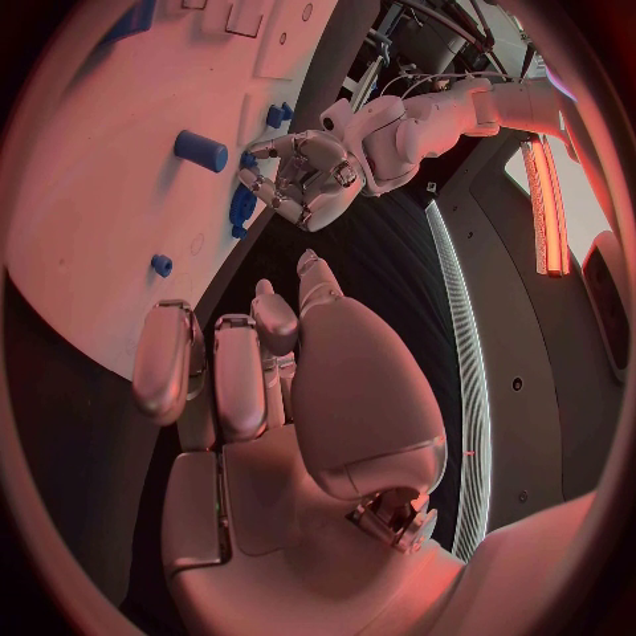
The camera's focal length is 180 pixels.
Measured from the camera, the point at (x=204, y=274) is 0.232 m away.
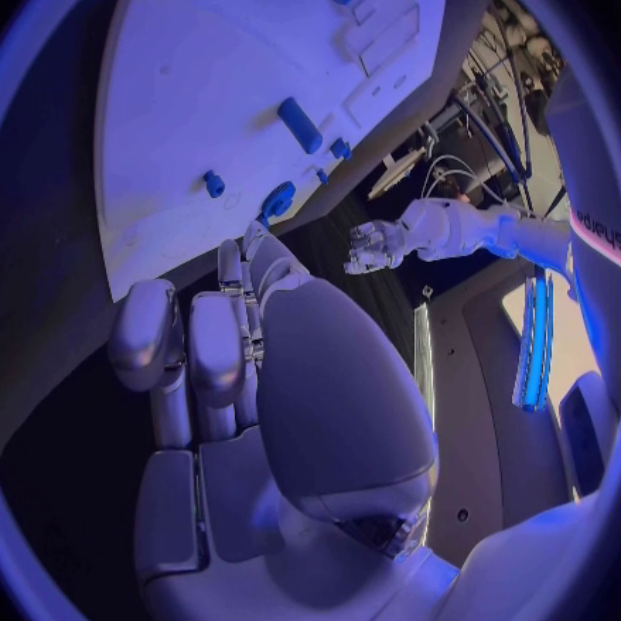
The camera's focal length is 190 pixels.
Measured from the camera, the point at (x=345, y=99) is 0.166 m away.
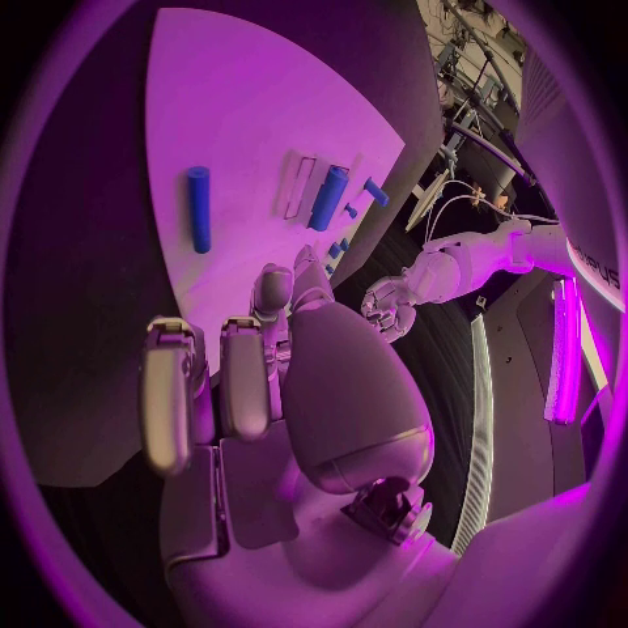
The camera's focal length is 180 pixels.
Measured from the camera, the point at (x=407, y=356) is 1.109 m away.
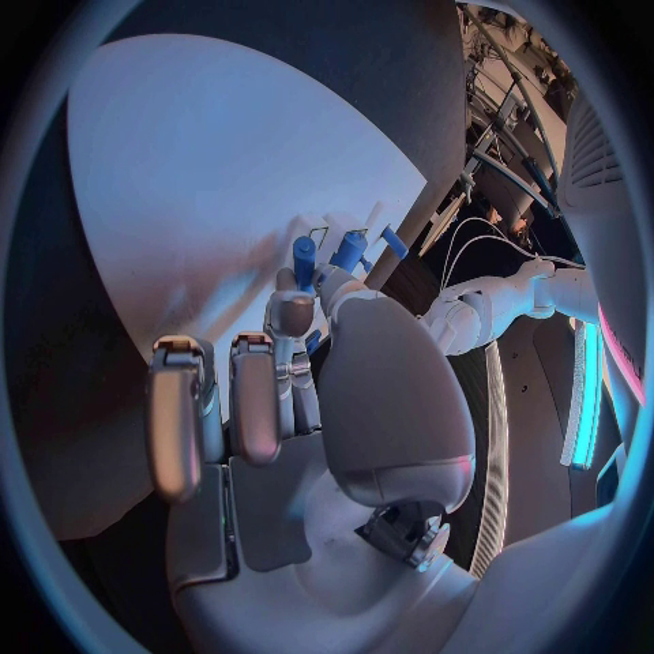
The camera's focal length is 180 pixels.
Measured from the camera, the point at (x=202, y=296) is 0.095 m away.
